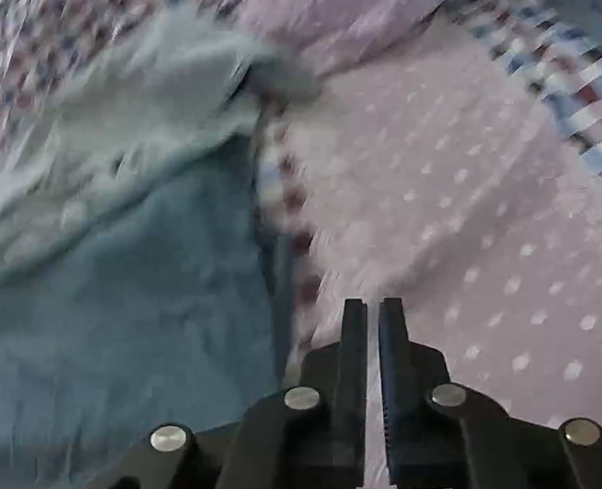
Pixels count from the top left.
What distance separates the surface at (15, 26) from the camera? I need it in centimetres. Roughly is fine.
Answer: 67 cm
How far is the surface at (437, 52) from me, looking through this camera? I need it in centimetres. Roughly is fine.
Answer: 43 cm
The surface at (265, 200) to the surface at (204, 229), how far? I need it in centimetres. Roughly is fine.
Answer: 6 cm
Order the surface at (88, 471) and the surface at (204, 229) by distance to the camera: which is closest?
Answer: the surface at (88, 471)
Which is further off, the surface at (175, 55) or the surface at (265, 200)?
Answer: the surface at (175, 55)
What's the z-distance of the surface at (404, 90) from the camera? I need it in centimetres. Roughly is fine.
Answer: 41 cm
What is the Euclidean distance between the surface at (175, 55) and the surface at (404, 90)? I need it in centimetres. Roughly is fine.
Answer: 30 cm
Judging from the image, how far is the surface at (15, 26) from the surface at (437, 52)? I need it in centimetres. Roughly is fine.
Answer: 83 cm
